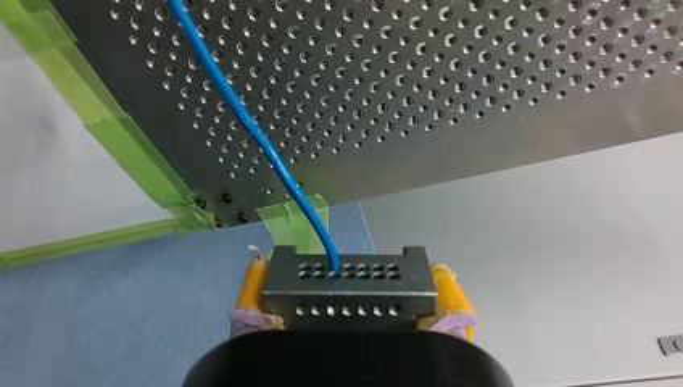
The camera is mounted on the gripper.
Tell me the distance from the camera to the surface at (126, 149).
1) 771mm 2) 423mm 3) 232mm
Answer: 2)
Depth estimate for the surface at (208, 284), please.
1) 657mm 2) 1030mm 3) 2533mm 4) 1615mm
Answer: 1)
Where along the depth axis is the surface at (587, 70), counting from the camera?
1) 246mm 2) 351mm
Answer: 2)
